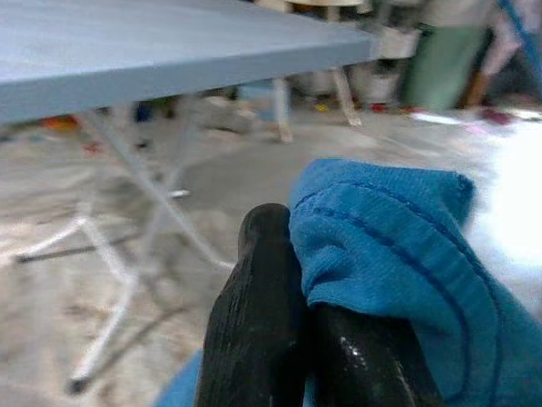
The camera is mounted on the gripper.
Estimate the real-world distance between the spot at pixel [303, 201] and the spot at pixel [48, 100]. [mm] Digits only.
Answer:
423
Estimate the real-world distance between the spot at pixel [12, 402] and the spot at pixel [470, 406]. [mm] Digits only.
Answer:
1026
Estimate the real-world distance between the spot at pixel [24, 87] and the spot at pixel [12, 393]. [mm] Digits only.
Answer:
763
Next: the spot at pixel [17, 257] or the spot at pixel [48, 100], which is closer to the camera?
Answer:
spot at pixel [48, 100]
